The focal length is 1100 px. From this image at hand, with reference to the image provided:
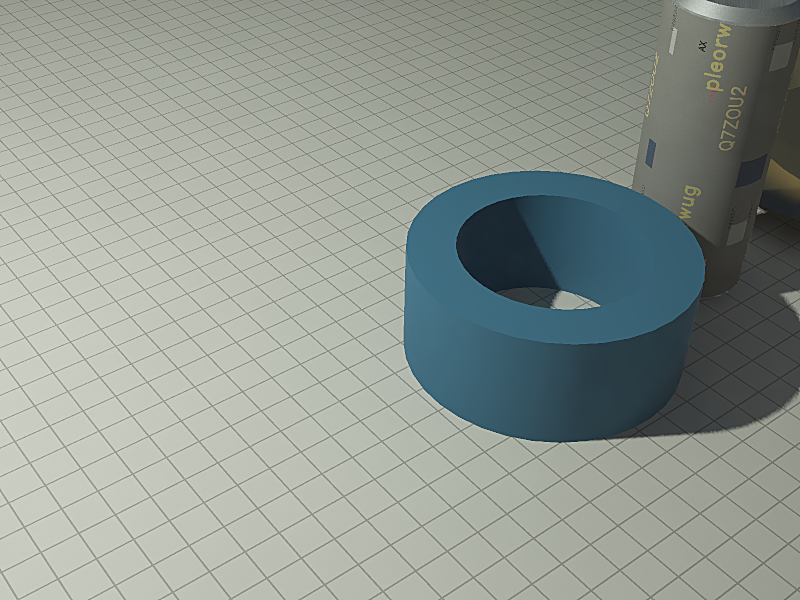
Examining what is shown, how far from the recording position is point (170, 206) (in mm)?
530

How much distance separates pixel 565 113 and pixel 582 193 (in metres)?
0.17

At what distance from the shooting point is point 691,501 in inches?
15.28

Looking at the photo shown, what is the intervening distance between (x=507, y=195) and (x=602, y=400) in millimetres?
101

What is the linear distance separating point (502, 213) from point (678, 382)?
9.8 centimetres

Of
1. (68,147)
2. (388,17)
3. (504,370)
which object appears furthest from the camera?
(388,17)

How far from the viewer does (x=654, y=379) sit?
0.41 m

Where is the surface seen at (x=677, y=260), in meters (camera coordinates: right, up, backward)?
(0.106, 0.015, -0.420)

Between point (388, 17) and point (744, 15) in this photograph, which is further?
point (388, 17)

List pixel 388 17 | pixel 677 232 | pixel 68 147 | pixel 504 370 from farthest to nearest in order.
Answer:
pixel 388 17, pixel 68 147, pixel 677 232, pixel 504 370

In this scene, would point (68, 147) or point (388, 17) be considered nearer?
point (68, 147)

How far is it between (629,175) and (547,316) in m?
0.19

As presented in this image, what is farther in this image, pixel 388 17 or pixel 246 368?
pixel 388 17

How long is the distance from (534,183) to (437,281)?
81mm

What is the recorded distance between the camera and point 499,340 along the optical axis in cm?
38.6

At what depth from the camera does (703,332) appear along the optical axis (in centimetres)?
46.2

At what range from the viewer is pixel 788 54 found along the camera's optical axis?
0.41 meters

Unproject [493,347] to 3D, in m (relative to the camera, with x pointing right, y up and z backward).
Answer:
(0.033, -0.017, -0.390)

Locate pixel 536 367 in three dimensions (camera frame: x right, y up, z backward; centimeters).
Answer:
(4.8, -2.4, -38.8)

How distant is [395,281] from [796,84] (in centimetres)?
29.7

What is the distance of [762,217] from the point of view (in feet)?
1.75

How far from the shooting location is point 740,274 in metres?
0.48

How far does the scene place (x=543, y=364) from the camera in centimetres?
38.7
